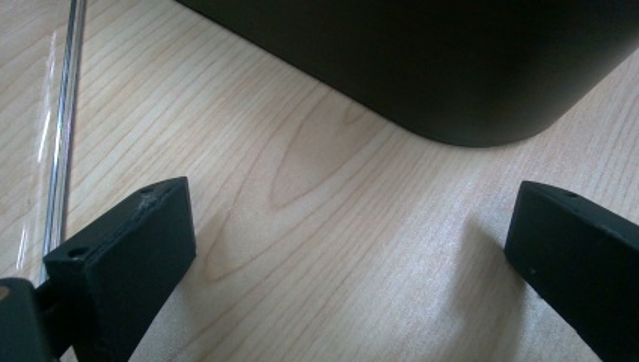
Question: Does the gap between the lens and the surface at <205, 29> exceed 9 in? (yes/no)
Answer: No.

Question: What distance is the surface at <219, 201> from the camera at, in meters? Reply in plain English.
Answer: The surface at <219, 201> has a depth from the camera of 0.101 m.

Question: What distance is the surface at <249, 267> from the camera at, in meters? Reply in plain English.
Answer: The surface at <249, 267> sits 0.093 m from the camera.

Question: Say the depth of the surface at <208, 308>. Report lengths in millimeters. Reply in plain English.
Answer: From the lens, the surface at <208, 308> is about 88 mm away.

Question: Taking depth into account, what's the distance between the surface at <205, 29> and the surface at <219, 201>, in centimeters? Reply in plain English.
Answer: The distance from the surface at <205, 29> to the surface at <219, 201> is 7.7 cm.

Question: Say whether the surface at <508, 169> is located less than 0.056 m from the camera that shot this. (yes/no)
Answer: No.

